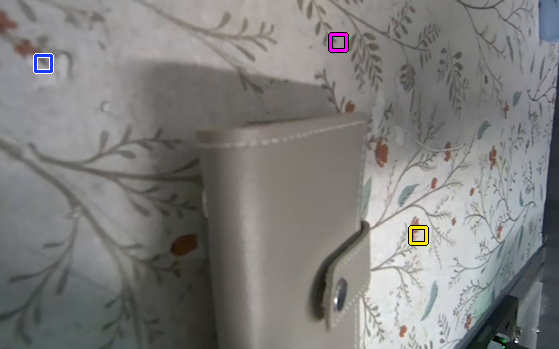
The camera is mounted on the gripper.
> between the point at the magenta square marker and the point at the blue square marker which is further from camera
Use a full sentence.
When the point at the magenta square marker and the point at the blue square marker are compared by camera distance, the farther is the point at the magenta square marker.
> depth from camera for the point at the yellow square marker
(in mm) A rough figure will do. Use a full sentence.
The camera is separated from the point at the yellow square marker by 194mm.
